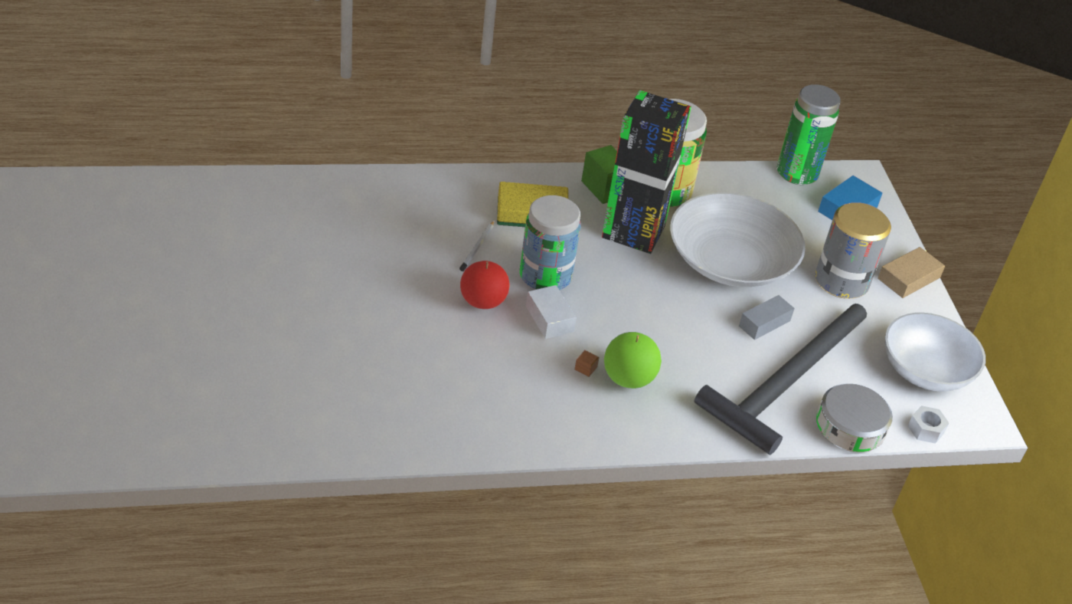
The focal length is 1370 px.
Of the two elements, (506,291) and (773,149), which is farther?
(773,149)

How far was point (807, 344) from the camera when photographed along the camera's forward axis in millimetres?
1714

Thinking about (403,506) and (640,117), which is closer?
(640,117)

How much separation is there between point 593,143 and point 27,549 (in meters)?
1.70

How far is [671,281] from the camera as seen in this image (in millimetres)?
1803

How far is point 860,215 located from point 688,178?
0.24 m

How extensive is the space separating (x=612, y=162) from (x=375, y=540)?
3.255 feet

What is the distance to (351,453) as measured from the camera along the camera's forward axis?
5.051 ft

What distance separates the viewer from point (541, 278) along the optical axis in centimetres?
174.1

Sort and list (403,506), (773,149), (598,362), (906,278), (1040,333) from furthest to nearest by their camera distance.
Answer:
1. (773,149)
2. (403,506)
3. (1040,333)
4. (906,278)
5. (598,362)

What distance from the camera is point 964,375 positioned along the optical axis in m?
1.71

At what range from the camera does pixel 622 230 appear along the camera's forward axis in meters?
1.83

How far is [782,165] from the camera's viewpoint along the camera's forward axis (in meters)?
1.97

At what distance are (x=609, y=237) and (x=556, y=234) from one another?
170mm

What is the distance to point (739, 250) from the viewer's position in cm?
185.7

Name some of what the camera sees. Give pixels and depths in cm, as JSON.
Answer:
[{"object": "cube", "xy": [586, 363], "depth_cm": 165.1}]

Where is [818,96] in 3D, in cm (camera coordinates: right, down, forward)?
(39.1, -28.4, 190.2)

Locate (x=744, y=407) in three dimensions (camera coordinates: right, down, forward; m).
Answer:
(0.246, 0.124, 1.618)
